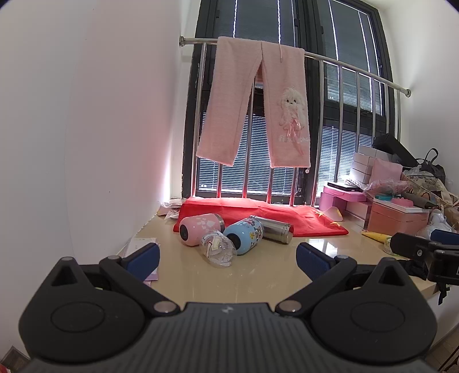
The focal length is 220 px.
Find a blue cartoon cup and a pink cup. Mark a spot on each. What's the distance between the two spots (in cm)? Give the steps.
Blue cartoon cup: at (245, 234), depth ≈ 52.7 cm
Pink cup: at (198, 229), depth ≈ 56.0 cm
Offset across the image ≈ 12.3 cm
Depth offset = 56.0 - 52.7 = 3.3 cm
Distance = √(offset across the image² + depth offset²) = √(12.3² + 3.3²) = 12.7 cm
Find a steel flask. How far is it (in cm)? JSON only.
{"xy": [274, 229], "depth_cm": 63.8}
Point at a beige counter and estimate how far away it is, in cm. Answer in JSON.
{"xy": [258, 275], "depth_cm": 45.2}
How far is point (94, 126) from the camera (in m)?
0.339
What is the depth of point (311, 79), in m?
1.046
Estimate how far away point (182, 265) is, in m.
0.473
